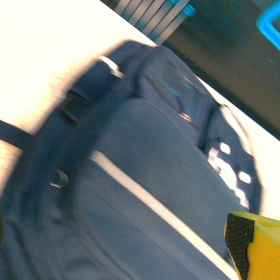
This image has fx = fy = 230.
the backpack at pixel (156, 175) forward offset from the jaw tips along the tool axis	107 millimetres.
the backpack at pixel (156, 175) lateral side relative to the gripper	Right.
